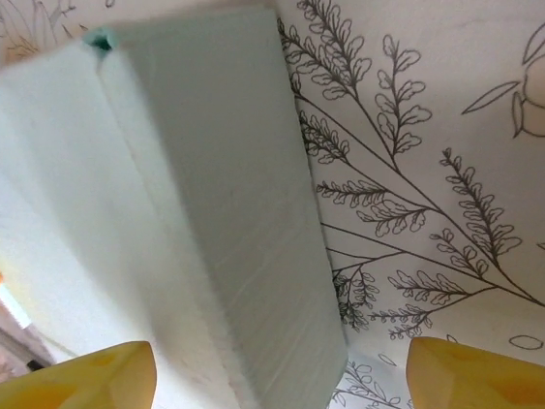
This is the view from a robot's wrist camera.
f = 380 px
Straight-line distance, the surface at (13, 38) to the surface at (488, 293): seventeen centimetres.
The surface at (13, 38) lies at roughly fourteen centimetres from the camera.
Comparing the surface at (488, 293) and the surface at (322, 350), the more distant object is the surface at (322, 350).
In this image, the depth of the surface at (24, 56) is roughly fourteen centimetres.
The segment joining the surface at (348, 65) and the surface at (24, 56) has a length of thirteen centimetres.
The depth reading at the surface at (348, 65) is eight centimetres.
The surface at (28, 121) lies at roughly seven centimetres from the camera.
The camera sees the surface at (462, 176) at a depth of seven centimetres.
